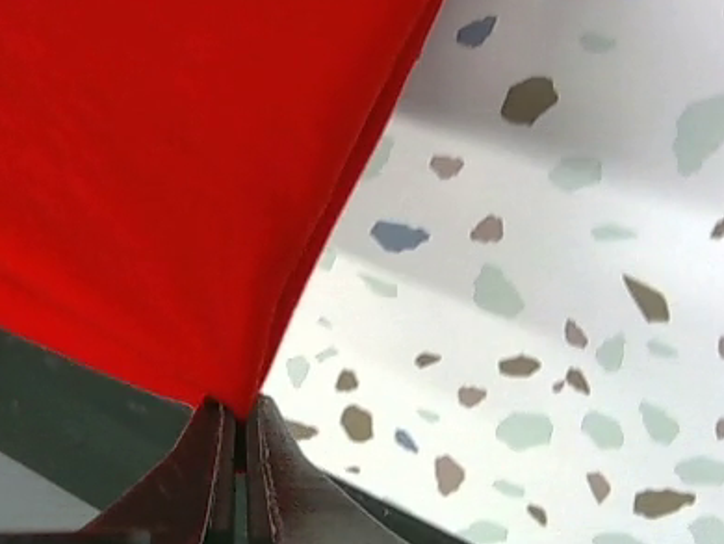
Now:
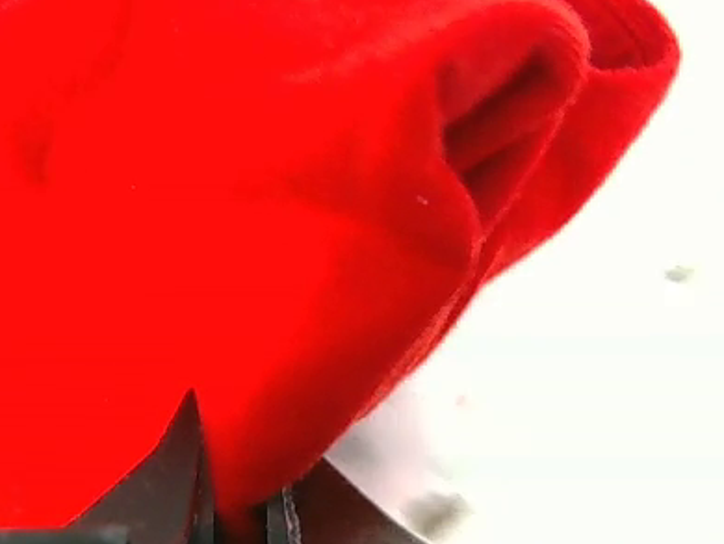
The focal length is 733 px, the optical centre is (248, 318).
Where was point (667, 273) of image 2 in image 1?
out of view
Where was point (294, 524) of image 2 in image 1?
on the gripper
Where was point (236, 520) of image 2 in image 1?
on the gripper
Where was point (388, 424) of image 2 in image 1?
out of view
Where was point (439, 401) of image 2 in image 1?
out of view
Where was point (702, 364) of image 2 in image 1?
out of view
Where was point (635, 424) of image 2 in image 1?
out of view
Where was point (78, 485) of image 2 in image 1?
out of view
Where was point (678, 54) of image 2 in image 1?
out of view
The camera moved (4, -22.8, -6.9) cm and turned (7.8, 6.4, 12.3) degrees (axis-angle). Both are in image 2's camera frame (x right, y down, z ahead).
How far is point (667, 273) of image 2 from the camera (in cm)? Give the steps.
Same point in image 1: out of view, so can't triangulate
Depth ≈ 14.8 cm
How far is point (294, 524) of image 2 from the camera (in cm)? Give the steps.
Same point in image 1: it moves with the camera, so can't triangulate
Depth ≈ 8.0 cm
